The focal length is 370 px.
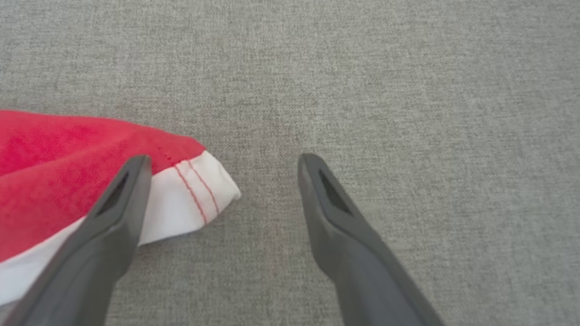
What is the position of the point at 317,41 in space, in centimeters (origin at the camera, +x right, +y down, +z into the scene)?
(1.1, -5.1, 15.5)

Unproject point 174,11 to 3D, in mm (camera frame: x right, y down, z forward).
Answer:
(-51, -67, 153)

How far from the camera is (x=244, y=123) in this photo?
0.138 meters

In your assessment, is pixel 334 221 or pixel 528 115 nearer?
pixel 334 221

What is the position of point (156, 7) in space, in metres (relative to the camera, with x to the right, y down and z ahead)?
(-0.059, -0.069, 0.153)

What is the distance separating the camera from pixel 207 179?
0.367 ft

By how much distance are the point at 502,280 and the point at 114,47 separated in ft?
0.542

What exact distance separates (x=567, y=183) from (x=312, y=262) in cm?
9.8

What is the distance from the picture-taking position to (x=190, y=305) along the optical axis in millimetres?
117

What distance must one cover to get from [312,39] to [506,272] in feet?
0.355

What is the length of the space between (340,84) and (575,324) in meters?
0.109

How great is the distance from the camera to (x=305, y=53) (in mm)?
153

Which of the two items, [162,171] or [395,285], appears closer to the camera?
[395,285]

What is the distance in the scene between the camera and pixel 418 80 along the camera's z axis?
0.508ft

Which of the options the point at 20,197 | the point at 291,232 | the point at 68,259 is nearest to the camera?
the point at 68,259

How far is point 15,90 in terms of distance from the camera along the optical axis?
0.131m

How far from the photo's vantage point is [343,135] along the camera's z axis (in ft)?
0.466

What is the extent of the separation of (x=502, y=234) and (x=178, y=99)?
0.124 m

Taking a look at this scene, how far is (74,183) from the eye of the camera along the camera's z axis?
9.4 cm

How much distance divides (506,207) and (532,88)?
0.178 feet

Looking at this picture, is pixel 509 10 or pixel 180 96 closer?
pixel 180 96

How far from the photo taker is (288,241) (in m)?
0.127

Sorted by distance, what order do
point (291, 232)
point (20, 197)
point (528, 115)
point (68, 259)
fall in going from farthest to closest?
point (528, 115) → point (291, 232) → point (20, 197) → point (68, 259)
